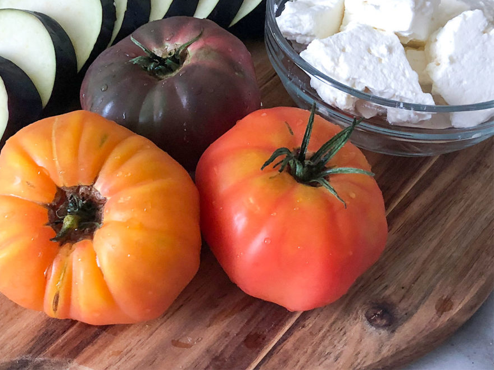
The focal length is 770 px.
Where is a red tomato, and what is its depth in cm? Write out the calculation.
Position in the image: (289, 210)
Edge pixels: (227, 133), (348, 288)
Apparent size = √((348 - 227)² + (288 - 133)²) = 197 px
True size ≈ 7.9 cm
Depth = focal length × true size / apparent size = 770 × 7.9 / 197 = 30.9 cm
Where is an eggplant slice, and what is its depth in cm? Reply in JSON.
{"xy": [26, 50], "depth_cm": 39.2}
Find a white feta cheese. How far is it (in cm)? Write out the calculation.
Position in the image: (367, 69)
Edge pixels: (310, 43), (433, 103)
Apparent size = √((433 - 310)² + (103 - 43)²) = 137 px
True size ≈ 6.3 cm
Depth = focal length × true size / apparent size = 770 × 6.3 / 137 = 35.4 cm
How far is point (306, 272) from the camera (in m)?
0.305
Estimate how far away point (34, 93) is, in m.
0.382
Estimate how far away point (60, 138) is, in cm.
31.3
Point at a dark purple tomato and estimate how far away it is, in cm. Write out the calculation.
Position in the image: (175, 85)
Edge pixels: (82, 85), (258, 87)
Apparent size = √((258 - 82)² + (87 - 85)²) = 176 px
True size ≈ 8.1 cm
Depth = focal length × true size / apparent size = 770 × 8.1 / 176 = 35.4 cm
